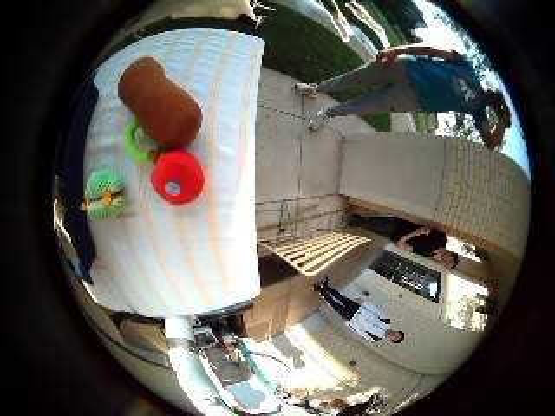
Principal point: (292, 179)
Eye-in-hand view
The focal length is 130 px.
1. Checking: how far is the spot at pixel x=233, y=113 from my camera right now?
~0.7 ft
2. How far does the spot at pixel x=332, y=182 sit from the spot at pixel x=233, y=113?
~4.9 ft
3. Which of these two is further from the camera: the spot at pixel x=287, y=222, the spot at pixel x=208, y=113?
the spot at pixel x=287, y=222
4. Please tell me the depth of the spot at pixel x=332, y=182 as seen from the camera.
~5.1 ft
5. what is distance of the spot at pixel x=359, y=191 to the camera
~4.6 ft
